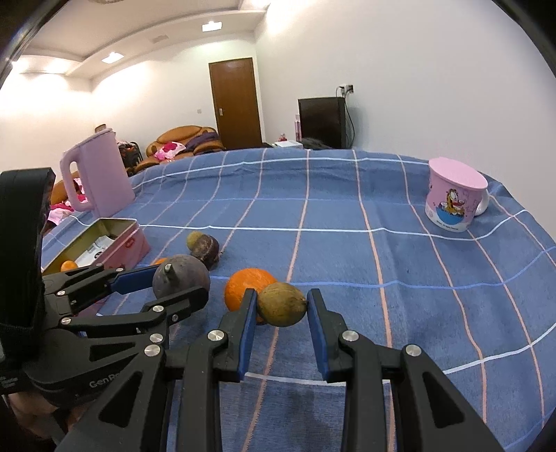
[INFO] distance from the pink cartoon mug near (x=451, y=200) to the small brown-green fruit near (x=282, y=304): 10.6 in.
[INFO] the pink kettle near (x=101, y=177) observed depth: 14.3 in.
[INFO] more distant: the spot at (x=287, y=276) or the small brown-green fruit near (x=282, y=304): The spot at (x=287, y=276).
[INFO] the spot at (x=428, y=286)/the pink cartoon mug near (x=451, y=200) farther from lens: The pink cartoon mug near (x=451, y=200).
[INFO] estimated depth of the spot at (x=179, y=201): 15.5 in.
